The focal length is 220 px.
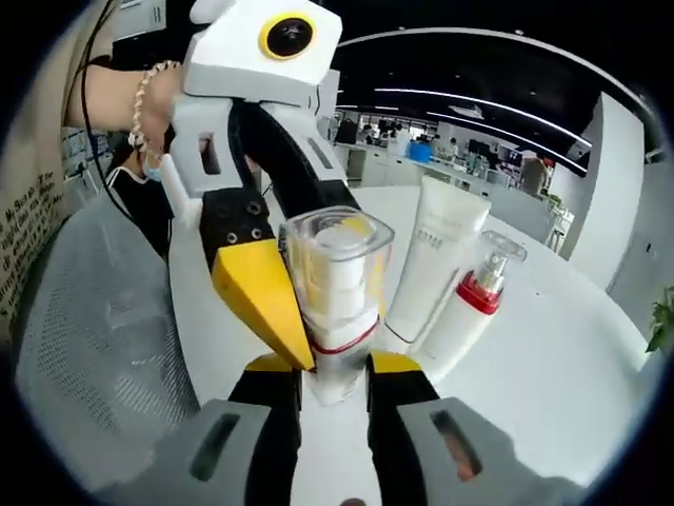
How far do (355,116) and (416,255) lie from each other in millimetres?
5586

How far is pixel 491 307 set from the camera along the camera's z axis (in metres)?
0.124

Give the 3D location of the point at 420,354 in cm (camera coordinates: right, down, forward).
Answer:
(8.1, 9.8, 18.3)

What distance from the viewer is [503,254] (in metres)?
0.117

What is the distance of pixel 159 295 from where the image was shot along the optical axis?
0.802 ft

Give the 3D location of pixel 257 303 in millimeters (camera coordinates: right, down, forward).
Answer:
(-24, 16, 64)

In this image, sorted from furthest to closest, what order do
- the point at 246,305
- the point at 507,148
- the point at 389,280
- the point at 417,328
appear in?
the point at 507,148 > the point at 389,280 > the point at 417,328 > the point at 246,305

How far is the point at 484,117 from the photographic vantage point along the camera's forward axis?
3366 millimetres

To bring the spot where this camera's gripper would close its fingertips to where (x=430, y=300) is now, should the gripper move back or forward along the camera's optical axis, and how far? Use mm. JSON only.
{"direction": "forward", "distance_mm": 48}

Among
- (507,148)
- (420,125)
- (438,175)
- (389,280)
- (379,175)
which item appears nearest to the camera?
(389,280)

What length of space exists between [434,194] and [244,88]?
149mm

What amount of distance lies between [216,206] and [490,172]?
11.720 ft

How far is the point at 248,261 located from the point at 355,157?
144.57 inches

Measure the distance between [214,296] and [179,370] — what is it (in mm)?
121

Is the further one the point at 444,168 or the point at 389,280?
the point at 444,168

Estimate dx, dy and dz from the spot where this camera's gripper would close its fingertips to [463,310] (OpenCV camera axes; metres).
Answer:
(0.083, -0.012, 0.011)

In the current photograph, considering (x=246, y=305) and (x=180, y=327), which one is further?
(x=180, y=327)

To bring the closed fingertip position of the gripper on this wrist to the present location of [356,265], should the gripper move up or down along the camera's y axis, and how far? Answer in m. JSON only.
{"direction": "up", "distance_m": 0.051}

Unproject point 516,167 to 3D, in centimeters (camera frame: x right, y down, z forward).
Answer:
(349.4, -162.8, 296.9)

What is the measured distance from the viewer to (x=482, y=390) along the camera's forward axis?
0.575 feet

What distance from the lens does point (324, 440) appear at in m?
0.137

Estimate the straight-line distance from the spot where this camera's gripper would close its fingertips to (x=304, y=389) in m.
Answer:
0.100

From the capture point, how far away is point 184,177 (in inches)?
2.49

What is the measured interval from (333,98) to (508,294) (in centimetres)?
443.4

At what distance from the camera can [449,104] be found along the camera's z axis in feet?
12.075

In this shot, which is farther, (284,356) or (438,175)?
(438,175)

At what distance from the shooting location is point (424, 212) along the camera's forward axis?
0.546ft
